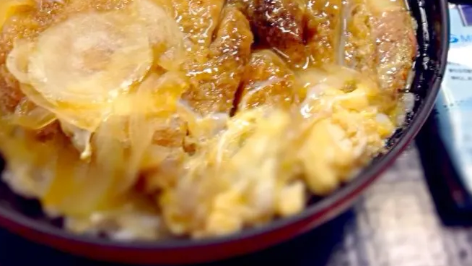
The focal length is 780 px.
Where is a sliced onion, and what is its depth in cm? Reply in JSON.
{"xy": [89, 58], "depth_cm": 23.3}
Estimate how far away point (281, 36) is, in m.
0.25
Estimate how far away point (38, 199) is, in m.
0.23
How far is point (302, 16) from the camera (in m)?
0.26
